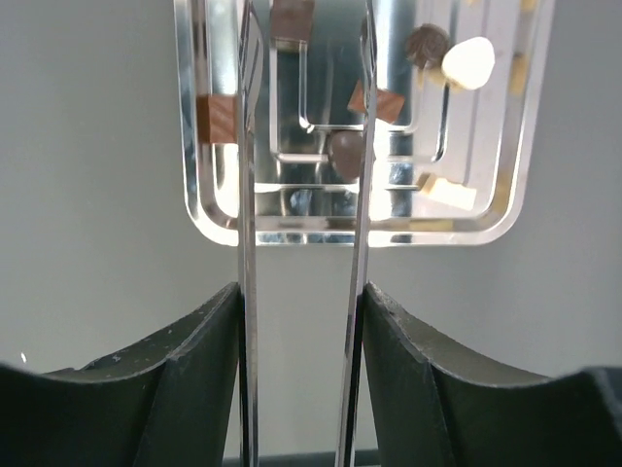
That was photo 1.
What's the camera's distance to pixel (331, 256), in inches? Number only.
12.3

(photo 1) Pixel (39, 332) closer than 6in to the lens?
No.

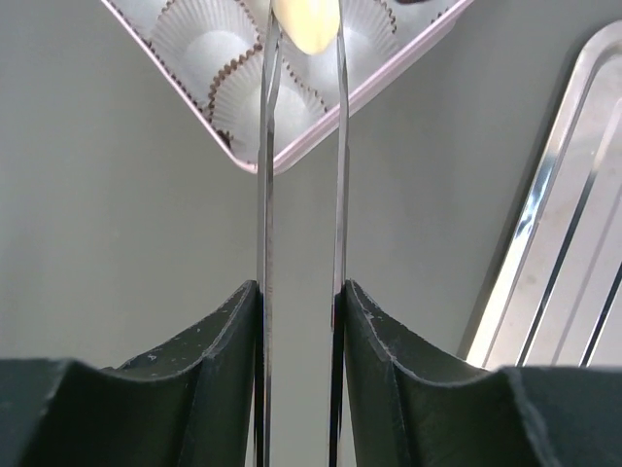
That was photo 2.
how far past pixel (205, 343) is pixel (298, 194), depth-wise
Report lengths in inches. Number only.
7.3

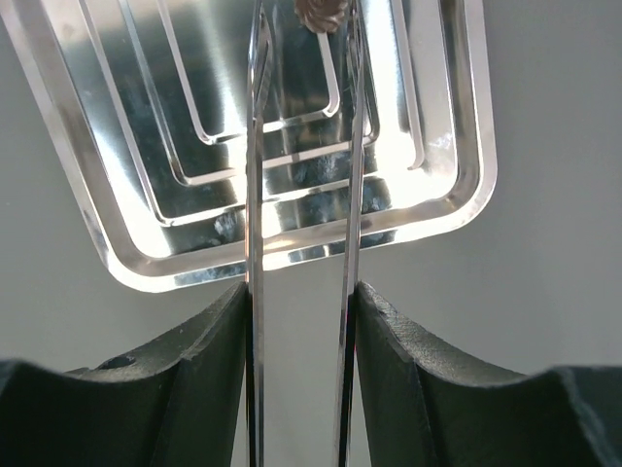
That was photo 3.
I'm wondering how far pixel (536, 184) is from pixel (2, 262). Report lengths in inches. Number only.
14.4

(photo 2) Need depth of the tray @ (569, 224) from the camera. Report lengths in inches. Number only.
10.5

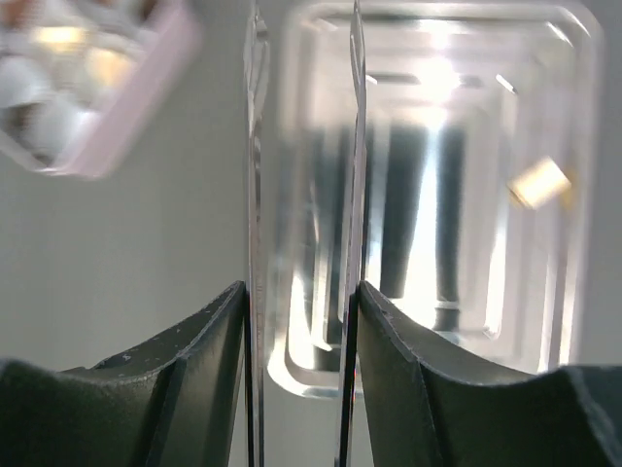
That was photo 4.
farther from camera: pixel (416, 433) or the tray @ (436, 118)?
tray @ (436, 118)

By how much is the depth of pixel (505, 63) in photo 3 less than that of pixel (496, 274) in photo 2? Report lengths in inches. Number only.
2.0

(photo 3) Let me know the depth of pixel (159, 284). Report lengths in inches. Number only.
10.1

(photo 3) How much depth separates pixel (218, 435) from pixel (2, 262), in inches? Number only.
6.8

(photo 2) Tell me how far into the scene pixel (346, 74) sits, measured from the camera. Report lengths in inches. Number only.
9.6

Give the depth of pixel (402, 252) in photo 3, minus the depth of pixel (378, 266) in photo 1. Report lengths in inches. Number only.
-2.3

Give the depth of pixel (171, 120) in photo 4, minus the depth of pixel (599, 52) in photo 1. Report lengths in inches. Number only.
2.7

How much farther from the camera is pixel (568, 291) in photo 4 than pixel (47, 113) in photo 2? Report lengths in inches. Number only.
1.9

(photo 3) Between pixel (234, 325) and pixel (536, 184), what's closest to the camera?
pixel (234, 325)

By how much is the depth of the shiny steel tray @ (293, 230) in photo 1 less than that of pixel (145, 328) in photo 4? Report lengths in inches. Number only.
2.1

